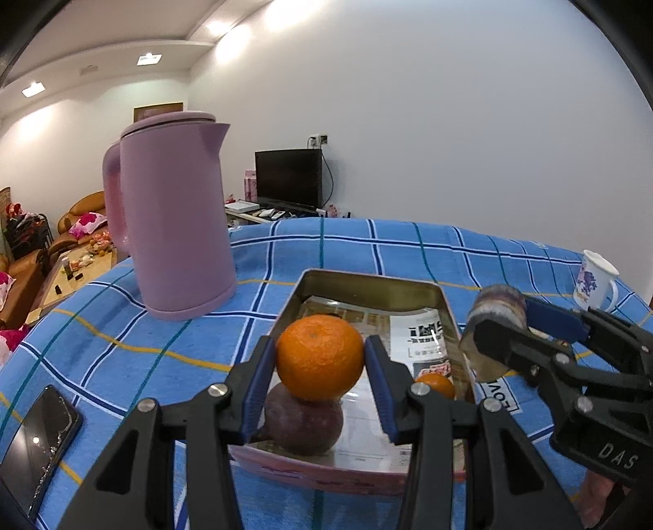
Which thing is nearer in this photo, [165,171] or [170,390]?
[170,390]

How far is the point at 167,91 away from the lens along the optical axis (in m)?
2.624

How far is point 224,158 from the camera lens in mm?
2636

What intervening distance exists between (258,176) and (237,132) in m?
0.820

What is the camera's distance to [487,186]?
1.053 m

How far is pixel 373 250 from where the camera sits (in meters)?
0.356

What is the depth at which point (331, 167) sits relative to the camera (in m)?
1.709

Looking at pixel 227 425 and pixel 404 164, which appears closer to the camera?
pixel 227 425

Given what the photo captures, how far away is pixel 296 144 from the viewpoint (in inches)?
72.65

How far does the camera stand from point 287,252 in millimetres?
362

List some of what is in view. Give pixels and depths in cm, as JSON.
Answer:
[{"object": "tin box", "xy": [367, 285], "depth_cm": 26.6}, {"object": "dark purple fruit", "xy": [304, 424], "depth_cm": 11.3}]

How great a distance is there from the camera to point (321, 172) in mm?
1644

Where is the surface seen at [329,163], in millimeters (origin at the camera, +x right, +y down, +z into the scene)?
(74, -851, 1698)

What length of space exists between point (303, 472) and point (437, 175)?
4.903ft

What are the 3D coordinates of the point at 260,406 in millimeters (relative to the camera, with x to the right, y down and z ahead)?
(-22, 48, 84)

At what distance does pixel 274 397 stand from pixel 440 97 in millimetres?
1579

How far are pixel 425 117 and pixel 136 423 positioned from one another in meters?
1.604

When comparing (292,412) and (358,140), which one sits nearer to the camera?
(292,412)
